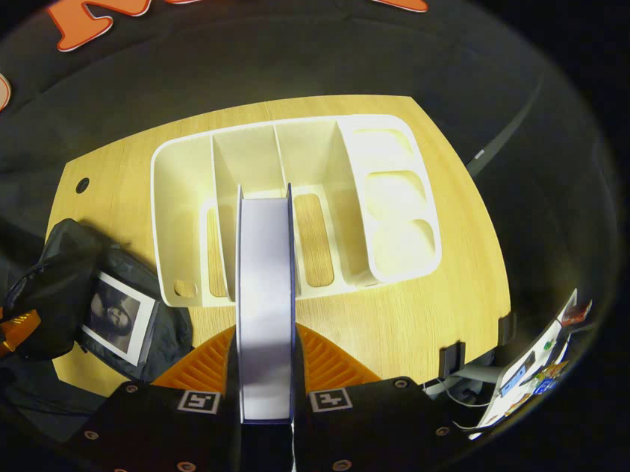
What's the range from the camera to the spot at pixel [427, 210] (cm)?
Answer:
27.2 cm
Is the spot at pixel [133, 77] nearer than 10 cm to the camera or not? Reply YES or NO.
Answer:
NO
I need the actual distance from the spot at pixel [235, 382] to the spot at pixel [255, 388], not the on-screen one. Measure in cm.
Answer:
4.3 cm
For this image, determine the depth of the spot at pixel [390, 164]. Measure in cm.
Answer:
28.0 cm
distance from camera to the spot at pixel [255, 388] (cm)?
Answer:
10.8 cm
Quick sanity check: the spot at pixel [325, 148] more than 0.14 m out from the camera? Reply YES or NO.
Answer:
YES
